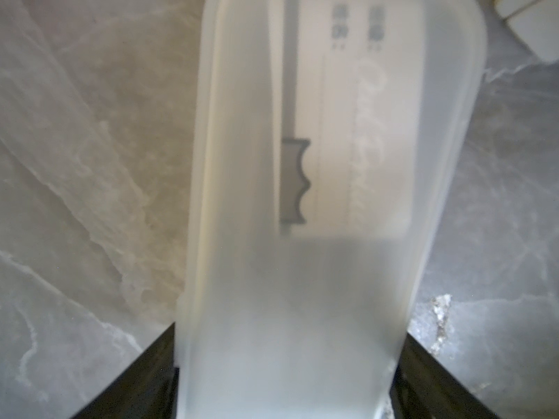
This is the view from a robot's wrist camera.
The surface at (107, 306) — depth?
The distance between the lens and the surface at (107, 306) is 0.104 metres.
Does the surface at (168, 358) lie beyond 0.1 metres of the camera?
no
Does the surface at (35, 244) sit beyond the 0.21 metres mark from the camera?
no
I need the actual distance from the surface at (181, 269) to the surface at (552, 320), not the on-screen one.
The estimated distance from the surface at (552, 320) to the surface at (181, 269) is 0.149 metres.
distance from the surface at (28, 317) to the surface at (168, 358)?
The distance from the surface at (28, 317) to the surface at (168, 358) is 0.082 metres.
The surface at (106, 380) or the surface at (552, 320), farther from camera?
When the surface at (106, 380) and the surface at (552, 320) are compared by camera distance, the farther is the surface at (106, 380).
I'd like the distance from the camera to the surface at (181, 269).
From where the picture was taken, the surface at (181, 269) is about 0.097 metres away.
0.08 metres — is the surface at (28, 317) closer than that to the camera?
no
